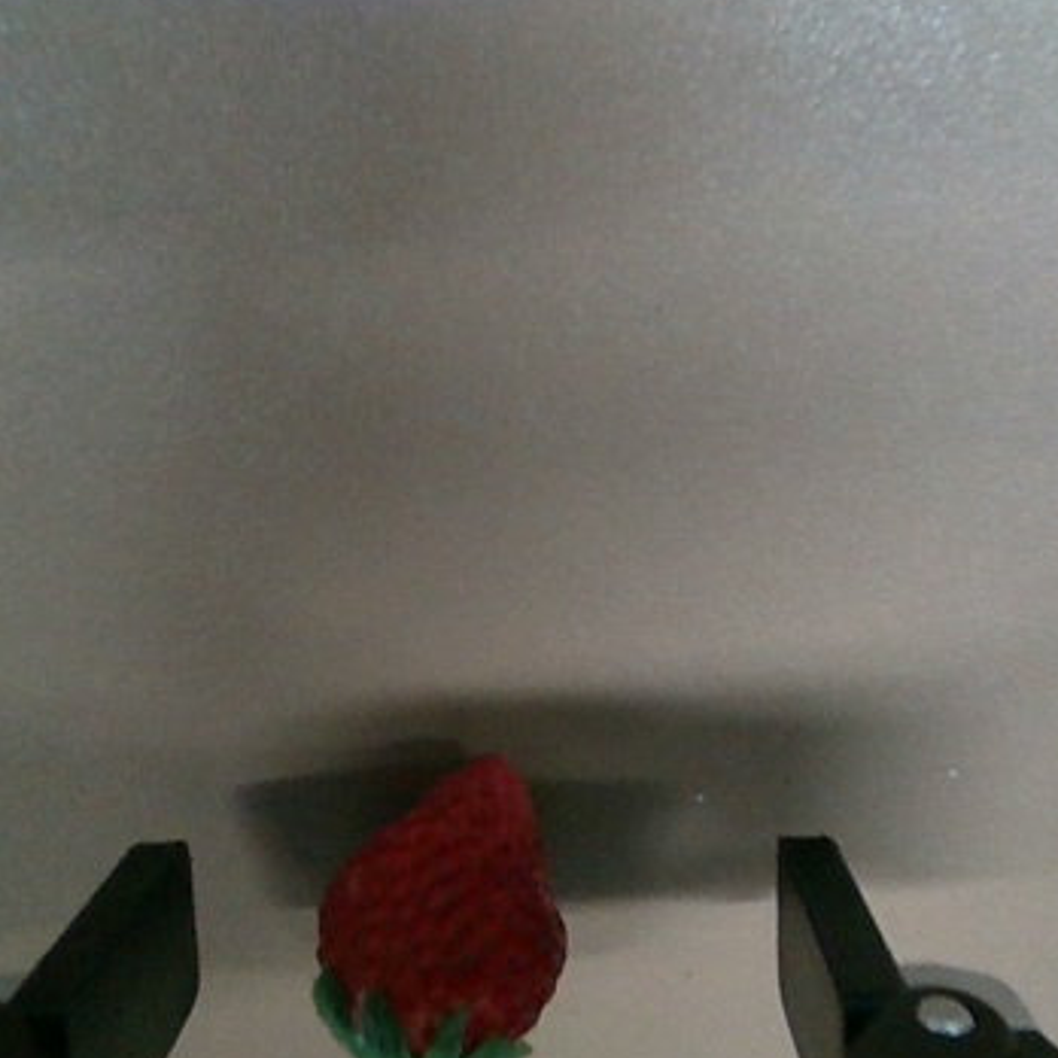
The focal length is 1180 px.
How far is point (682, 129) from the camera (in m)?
0.125
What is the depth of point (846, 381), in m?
0.136
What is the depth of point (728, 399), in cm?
13.6
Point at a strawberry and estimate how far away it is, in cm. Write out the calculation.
Pixel: (445, 943)
Edges: (339, 1035), (546, 865)
Apparent size = sqrt((546 - 339)^2 + (1035 - 865)^2) = 268 px
True size: about 3.1 cm
Depth = focal length * true size / apparent size = 1180 * 3.1 / 268 = 13.6 cm
